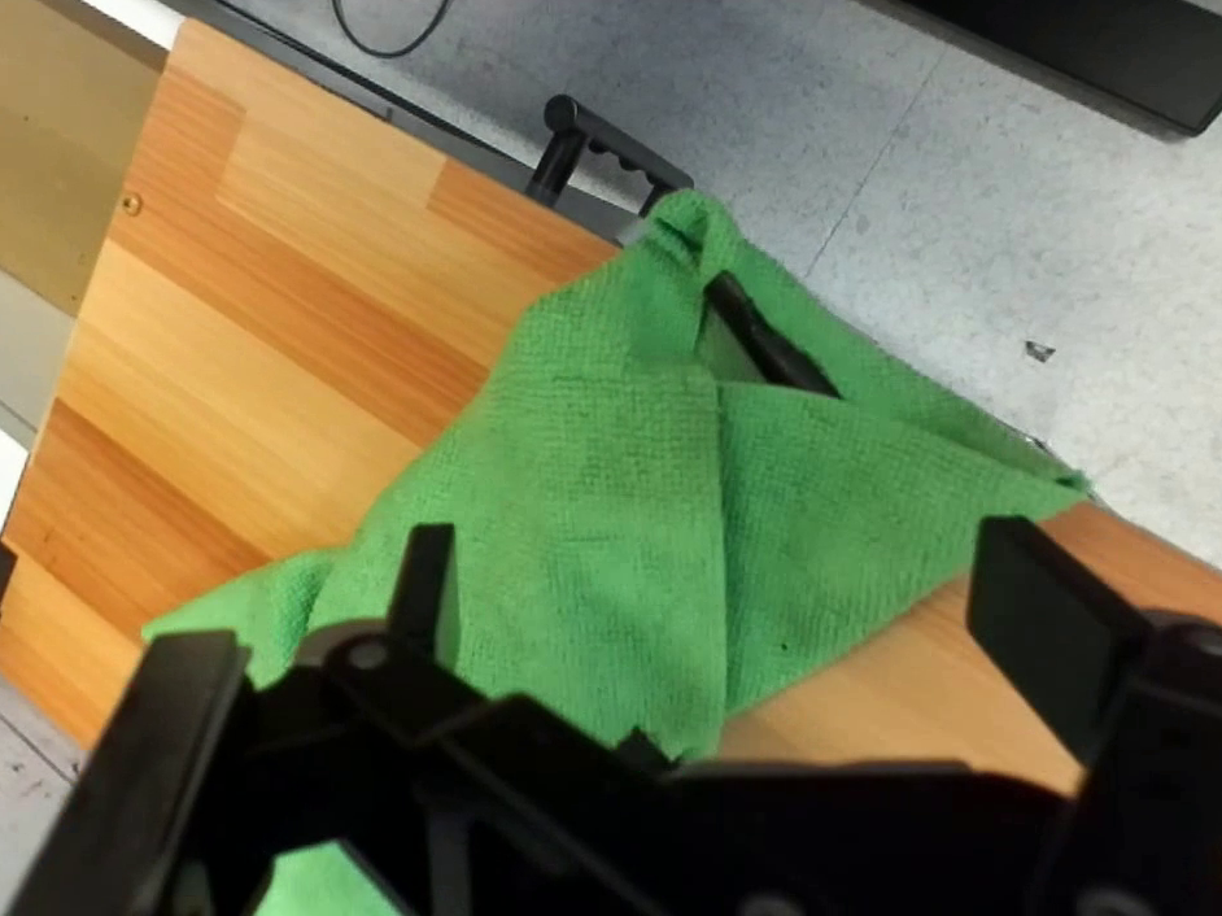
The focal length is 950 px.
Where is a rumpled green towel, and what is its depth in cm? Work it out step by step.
Position in the image: (594, 502)
Endpoints: (482, 390), (740, 713)
Size in pixels = √((740 − 482)² + (713 − 390)²) = 413 px
Real size ≈ 10.5 cm
Depth = focal length × real size ÷ size in pixels = 950 × 10.5 ÷ 413 = 24.2 cm
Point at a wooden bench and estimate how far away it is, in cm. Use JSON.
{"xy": [287, 332], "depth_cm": 29.2}
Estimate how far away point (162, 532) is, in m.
0.32
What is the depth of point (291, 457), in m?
0.29
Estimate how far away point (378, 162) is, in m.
0.28
